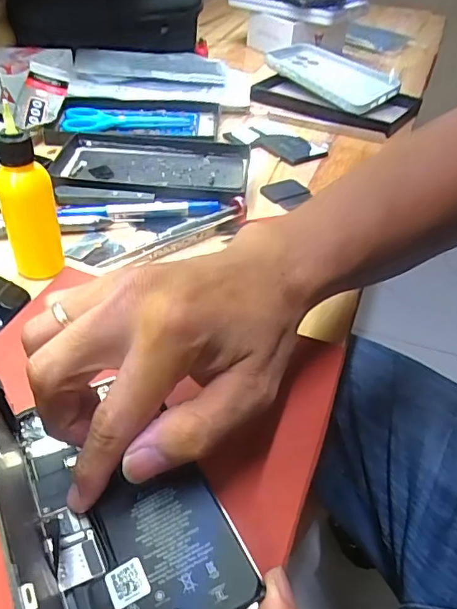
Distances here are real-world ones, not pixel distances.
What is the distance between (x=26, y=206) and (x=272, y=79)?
422mm

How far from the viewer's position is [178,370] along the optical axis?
0.19m

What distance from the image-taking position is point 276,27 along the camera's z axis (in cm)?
74.6

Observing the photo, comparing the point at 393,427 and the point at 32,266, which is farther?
the point at 393,427

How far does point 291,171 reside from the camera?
51.3 centimetres

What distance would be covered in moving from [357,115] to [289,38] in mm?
216

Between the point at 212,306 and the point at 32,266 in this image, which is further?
the point at 32,266

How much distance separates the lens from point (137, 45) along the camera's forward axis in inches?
25.79

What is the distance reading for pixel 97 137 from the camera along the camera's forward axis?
510 mm

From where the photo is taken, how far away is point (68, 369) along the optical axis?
0.603ft

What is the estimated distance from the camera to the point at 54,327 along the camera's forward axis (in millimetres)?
201

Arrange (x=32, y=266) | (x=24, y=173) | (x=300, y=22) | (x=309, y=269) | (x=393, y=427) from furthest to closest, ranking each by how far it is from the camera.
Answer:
(x=300, y=22) → (x=393, y=427) → (x=32, y=266) → (x=24, y=173) → (x=309, y=269)

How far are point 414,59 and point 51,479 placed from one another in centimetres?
79.6

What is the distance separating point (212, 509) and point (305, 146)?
0.41 metres

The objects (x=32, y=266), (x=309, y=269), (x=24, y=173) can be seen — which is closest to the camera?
(x=309, y=269)

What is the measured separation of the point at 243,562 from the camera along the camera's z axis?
0.17 metres

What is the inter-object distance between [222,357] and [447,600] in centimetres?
32.3

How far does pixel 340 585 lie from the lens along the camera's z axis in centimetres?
76.8

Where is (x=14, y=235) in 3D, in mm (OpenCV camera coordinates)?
(-142, -43, 322)

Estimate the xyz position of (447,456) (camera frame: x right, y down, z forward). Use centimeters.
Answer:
(19.5, 14.3, 46.3)

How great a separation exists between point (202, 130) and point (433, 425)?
39.3cm

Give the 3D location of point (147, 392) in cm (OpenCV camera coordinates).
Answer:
(-3.2, 3.5, 18.5)
